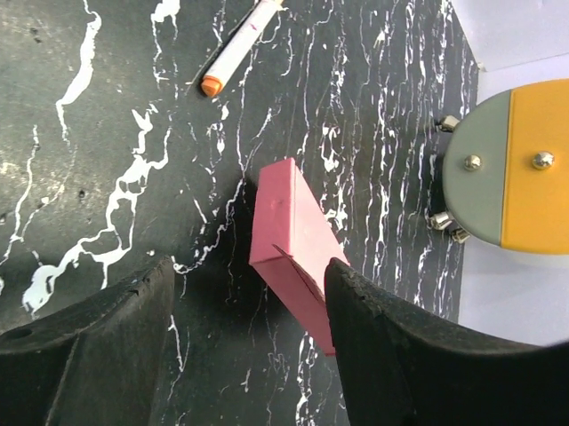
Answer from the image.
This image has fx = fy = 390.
1. Is the distance from the camera to the point at (74, 44) smaller than the distance from the camera to the point at (383, 311)?
No
2. Which lies at the greater depth: the point at (233, 56) or the point at (152, 365)?
point at (233, 56)
3. From where this photo was taken, how far away is the point at (188, 313)? Measure in centimeters. Number only.
22.4
4. If I'm looking through this camera, how far away is the point at (386, 46)? Measure in centimeters. Number only.
45.0
5. what depth is the point at (355, 80) at
Measure in centimeters. Number only.
38.9
